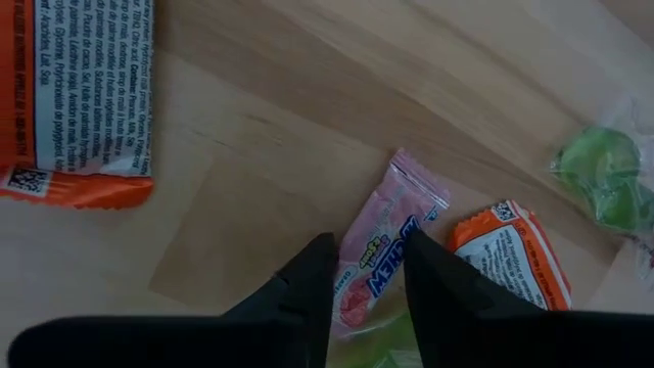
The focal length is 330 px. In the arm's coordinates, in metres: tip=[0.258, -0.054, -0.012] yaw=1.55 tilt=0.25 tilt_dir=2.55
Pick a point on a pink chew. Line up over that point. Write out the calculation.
Pink chew: pixel (383, 245)
Going straight down, the gripper lands at: (360, 241)
Offset right in the image ≈ 0.008 m
Offset up in the image ≈ -0.002 m
Image right, in the arm's axes = (cos(yaw), sin(yaw)) = (cos(1.55), sin(1.55)) = (0.021, 1.000)
Image up, in the arm's axes = (-sin(yaw), cos(yaw)) = (-1.000, 0.021)
Move = offset right × image right + offset up × image up = 0.008 × (0.021, 1.000) + (-0.002) × (-1.000, 0.021) = (0.002, 0.008) m
New position = tip + move = (0.258, -0.054) + (0.002, 0.008) = (0.260, -0.046) m
Length of the move = √(0.002² + 0.008²) = 0.008 m
Lined up before moving (within 0.02 m)? 0.008 < 0.02, so yes
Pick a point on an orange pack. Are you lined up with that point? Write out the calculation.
Orange pack: pixel (511, 260)
Going straight down, the gripper lands at: (360, 241)
Offset right in the image ≈ 0.050 m
Offset up in the image ≈ -0.006 m
Image right, in the arm's axes = (cos(yaw), sin(yaw)) = (cos(1.55), sin(1.55)) = (0.021, 1.000)
Image up, in the arm's axes = (-sin(yaw), cos(yaw)) = (-1.000, 0.021)
Move = offset right × image right + offset up × image up = 0.050 × (0.021, 1.000) + (-0.006) × (-1.000, 0.021) = (0.007, 0.050) m
New position = tip + move = (0.258, -0.054) + (0.007, 0.050) = (0.265, -0.004) m
Length of the move = √(0.007² + 0.050²) = 0.050 m
Lined up (within 0.02 m)? 0.050 ≥ 0.02, so no
